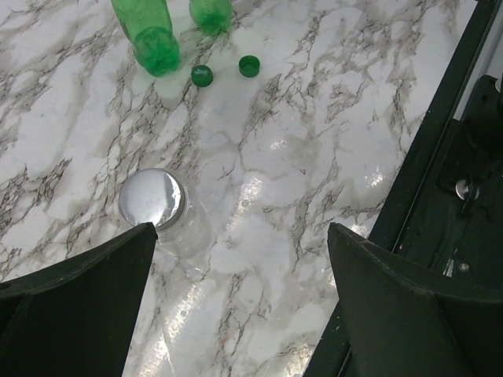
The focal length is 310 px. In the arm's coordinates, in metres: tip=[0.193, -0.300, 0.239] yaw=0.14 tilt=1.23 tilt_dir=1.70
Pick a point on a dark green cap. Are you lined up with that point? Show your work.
Dark green cap: at (201, 75)
Going straight down, the gripper lands at: (244, 275)
Offset right in the image ≈ -0.061 m
Offset up in the image ≈ 0.264 m
Image right, in the arm's axes = (cos(yaw), sin(yaw)) = (cos(0.14), sin(0.14)) = (0.990, 0.140)
Image up, in the arm's axes = (-sin(yaw), cos(yaw)) = (-0.140, 0.990)
Move = offset right · image right + offset up · image up = -0.061 · (0.990, 0.140) + 0.264 · (-0.140, 0.990) = (-0.097, 0.253) m
New position = tip + move = (0.193, -0.300) + (-0.097, 0.253) = (0.096, -0.047) m
Distance to move = √((-0.097)² + 0.253²) = 0.271 m
Lined up (within 0.02 m)? 0.271 ≥ 0.02, so no
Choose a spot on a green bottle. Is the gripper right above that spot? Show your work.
Green bottle: at (144, 19)
Going straight down, the gripper lands at: (244, 275)
Offset right in the image ≈ -0.115 m
Offset up in the image ≈ 0.269 m
Image right, in the arm's axes = (cos(yaw), sin(yaw)) = (cos(0.14), sin(0.14)) = (0.990, 0.140)
Image up, in the arm's axes = (-sin(yaw), cos(yaw)) = (-0.140, 0.990)
Move = offset right · image right + offset up · image up = -0.115 · (0.990, 0.140) + 0.269 · (-0.140, 0.990) = (-0.152, 0.250) m
New position = tip + move = (0.193, -0.300) + (-0.152, 0.250) = (0.041, -0.050) m
Distance to move = √((-0.152)² + 0.250²) = 0.293 m
Lined up (within 0.02 m)? 0.293 ≥ 0.02, so no
